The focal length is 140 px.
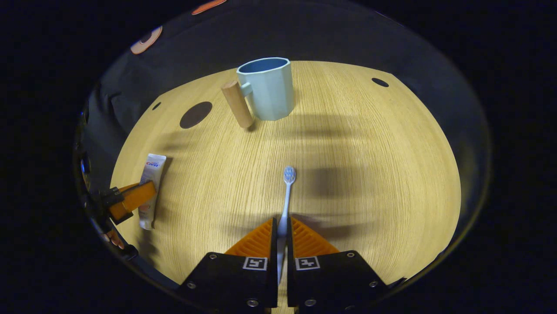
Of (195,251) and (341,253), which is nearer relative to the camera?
(341,253)

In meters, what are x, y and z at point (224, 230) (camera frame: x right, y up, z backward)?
(-0.068, -0.097, -0.144)

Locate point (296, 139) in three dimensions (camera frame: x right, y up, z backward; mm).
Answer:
(26, 35, -198)

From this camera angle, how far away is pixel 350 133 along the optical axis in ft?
0.628

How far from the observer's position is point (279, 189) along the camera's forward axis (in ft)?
0.538

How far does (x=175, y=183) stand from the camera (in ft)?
0.608

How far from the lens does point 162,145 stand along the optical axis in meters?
0.242

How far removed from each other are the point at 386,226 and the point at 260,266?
15.9 centimetres

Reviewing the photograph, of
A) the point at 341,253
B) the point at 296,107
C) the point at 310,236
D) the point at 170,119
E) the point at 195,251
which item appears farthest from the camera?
the point at 170,119

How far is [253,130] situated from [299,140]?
7.7 centimetres

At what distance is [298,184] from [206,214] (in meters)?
0.130

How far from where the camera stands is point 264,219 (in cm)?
14.7

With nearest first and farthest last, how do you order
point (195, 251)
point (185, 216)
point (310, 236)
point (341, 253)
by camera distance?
point (341, 253) → point (310, 236) → point (195, 251) → point (185, 216)

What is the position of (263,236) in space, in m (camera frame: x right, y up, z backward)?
(-0.013, -0.074, -0.106)

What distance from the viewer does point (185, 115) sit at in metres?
0.283

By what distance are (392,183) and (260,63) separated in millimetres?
297

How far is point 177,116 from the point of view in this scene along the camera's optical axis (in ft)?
0.958

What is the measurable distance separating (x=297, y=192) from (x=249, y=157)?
84 millimetres

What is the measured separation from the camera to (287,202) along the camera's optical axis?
0.496ft

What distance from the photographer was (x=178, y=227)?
0.481 feet

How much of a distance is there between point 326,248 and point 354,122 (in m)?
0.209

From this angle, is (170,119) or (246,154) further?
(170,119)

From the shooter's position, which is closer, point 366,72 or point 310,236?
point 310,236
